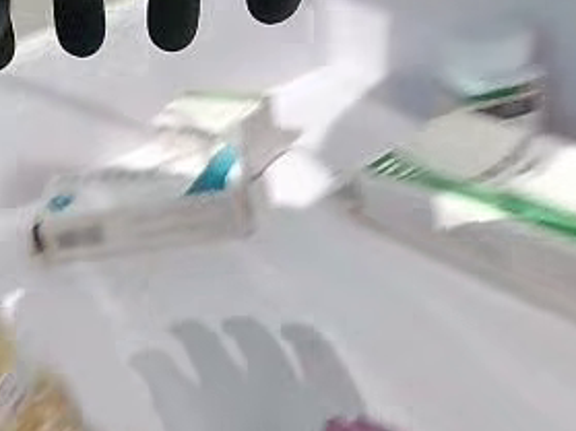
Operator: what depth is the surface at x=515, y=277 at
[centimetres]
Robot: Around 32.0 cm
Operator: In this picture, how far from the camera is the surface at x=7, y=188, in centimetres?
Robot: Around 38.8 cm
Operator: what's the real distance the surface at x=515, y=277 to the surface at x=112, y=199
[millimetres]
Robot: Around 204 mm
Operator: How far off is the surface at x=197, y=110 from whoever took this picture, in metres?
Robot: Around 0.417 m
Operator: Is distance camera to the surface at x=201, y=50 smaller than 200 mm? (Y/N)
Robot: N
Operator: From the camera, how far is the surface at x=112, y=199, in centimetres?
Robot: Around 35.3 cm
